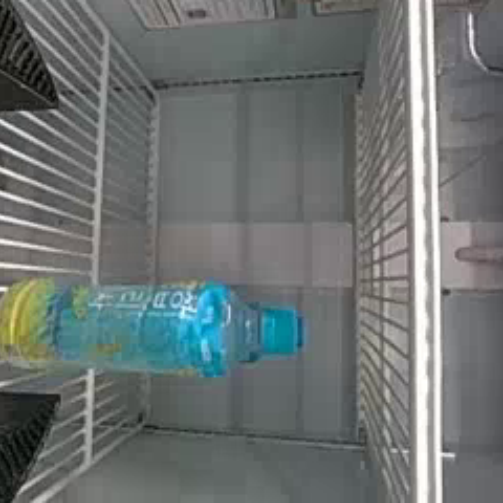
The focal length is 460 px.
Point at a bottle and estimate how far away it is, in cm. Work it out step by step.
Position in the image: (181, 330)
Edges: (148, 371), (149, 285)
Size in pixels = sqrt((149 - 148)^2 + (371 - 285)^2) = 86 px
True size: about 5.6 cm
Depth = focal length * true size / size in pixels = 460 * 5.6 / 86 = 30.0 cm
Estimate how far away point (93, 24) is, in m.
0.463
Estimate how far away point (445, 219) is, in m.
0.572
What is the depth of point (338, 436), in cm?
56.2
